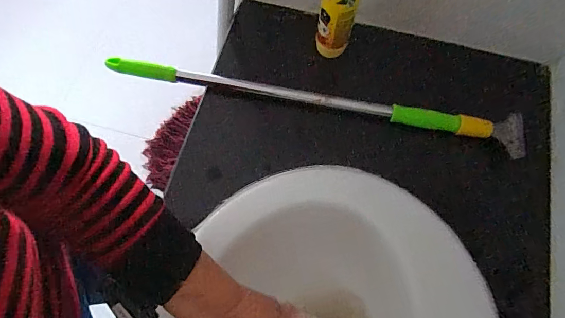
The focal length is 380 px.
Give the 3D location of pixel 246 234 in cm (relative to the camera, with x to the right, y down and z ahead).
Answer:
(-5.1, 10.7, 54.6)

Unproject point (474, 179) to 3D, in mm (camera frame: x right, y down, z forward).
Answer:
(295, 31, 591)

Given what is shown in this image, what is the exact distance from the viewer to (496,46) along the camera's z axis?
63.0cm

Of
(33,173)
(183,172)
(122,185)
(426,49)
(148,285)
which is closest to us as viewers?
(33,173)

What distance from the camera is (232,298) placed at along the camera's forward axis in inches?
16.00

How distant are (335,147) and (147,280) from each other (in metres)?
0.338

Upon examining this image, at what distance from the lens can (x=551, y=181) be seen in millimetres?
582

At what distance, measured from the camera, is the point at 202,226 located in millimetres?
540

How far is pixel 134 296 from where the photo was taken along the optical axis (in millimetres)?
385

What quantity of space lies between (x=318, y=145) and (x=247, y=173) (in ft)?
0.394

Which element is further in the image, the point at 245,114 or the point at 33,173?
the point at 245,114

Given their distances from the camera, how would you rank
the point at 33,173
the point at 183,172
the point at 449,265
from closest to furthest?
the point at 33,173 → the point at 449,265 → the point at 183,172

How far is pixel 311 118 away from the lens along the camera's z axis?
23.53 inches

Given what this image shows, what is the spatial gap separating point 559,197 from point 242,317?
0.501 meters

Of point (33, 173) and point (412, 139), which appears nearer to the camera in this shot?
point (33, 173)

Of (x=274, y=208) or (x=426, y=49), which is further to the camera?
(x=426, y=49)

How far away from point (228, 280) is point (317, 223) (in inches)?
6.92

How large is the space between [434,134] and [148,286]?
45.0 centimetres

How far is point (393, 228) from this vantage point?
0.525 m

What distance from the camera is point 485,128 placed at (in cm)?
57.0

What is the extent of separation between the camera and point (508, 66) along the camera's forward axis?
636 mm

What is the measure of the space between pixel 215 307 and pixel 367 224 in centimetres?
23.9

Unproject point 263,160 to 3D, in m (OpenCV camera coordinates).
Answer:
(-0.030, 0.003, 0.605)
